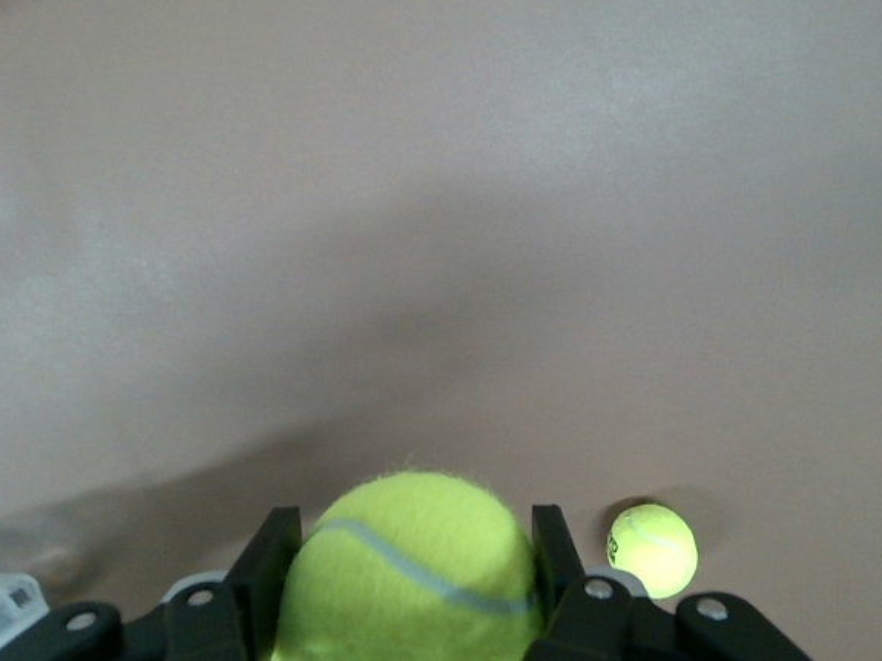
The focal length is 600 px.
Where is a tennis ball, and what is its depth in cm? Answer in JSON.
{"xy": [411, 580], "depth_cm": 12.2}
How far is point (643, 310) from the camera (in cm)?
45.1
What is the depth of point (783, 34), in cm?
39.7
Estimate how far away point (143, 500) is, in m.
0.528
